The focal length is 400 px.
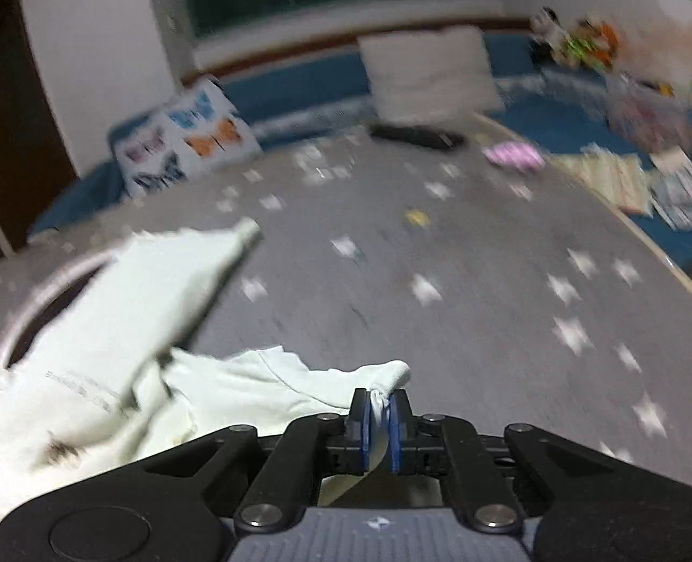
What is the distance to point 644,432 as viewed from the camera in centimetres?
17.9

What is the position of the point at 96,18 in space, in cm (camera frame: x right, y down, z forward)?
(-142.6, -147.5, 152.4)

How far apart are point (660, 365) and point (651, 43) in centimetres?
175.5

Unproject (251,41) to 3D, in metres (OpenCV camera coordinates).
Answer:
(-0.676, -1.639, 2.315)

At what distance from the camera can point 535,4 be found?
191.7 centimetres

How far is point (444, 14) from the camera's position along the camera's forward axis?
227.3 centimetres

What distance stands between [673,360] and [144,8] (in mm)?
2435

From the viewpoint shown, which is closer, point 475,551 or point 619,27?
point 475,551

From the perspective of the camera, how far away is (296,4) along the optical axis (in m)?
2.213

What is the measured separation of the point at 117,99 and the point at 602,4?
8.517 ft

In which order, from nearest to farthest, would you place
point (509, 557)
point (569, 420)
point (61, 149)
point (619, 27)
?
point (509, 557)
point (569, 420)
point (619, 27)
point (61, 149)

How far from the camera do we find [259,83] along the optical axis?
1.811 m

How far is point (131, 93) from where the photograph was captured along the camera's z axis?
1800 mm

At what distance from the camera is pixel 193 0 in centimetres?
210.6

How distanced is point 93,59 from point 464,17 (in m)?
2.410

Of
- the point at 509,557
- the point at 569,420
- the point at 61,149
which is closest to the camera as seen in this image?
the point at 509,557

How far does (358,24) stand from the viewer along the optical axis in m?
2.309

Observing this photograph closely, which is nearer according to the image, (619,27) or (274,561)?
(274,561)

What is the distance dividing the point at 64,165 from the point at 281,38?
5.404ft

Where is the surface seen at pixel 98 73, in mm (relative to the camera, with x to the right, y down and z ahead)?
(-1423, -1184, 1701)

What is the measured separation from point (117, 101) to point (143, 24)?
455 millimetres

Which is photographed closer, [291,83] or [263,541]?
[263,541]

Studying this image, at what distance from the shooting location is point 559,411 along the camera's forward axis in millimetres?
208
